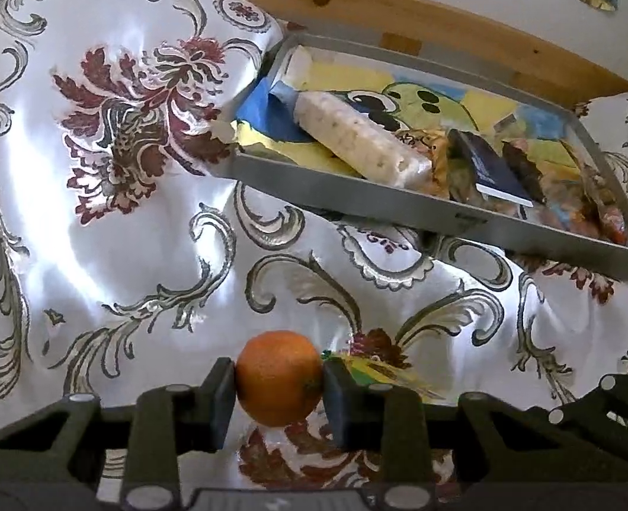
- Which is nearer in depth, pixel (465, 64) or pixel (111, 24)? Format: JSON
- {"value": "pixel (111, 24)"}
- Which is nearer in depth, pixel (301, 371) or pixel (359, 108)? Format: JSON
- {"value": "pixel (301, 371)"}
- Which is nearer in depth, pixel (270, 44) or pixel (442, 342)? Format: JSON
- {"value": "pixel (442, 342)"}
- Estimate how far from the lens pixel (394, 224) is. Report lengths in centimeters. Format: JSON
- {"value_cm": 31}
